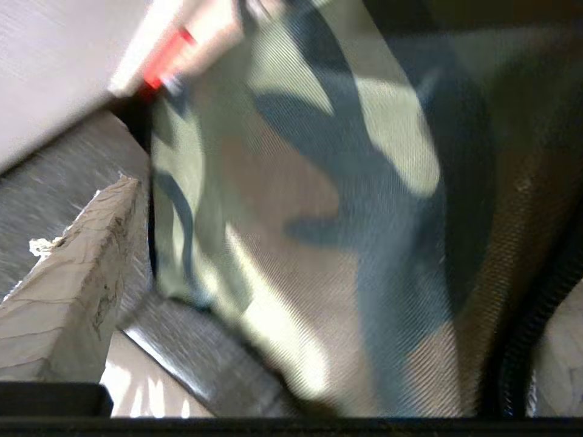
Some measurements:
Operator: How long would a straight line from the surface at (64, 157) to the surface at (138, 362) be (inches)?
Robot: Approx. 13.7 inches
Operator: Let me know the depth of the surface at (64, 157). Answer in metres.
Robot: Approx. 0.541 metres
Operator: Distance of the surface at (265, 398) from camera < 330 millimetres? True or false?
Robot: False
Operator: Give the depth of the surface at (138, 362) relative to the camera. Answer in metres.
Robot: Approx. 0.625 metres
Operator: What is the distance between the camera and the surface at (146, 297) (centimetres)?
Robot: Approx. 62.9 centimetres
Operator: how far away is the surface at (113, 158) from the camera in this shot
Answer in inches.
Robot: Approx. 22.8 inches
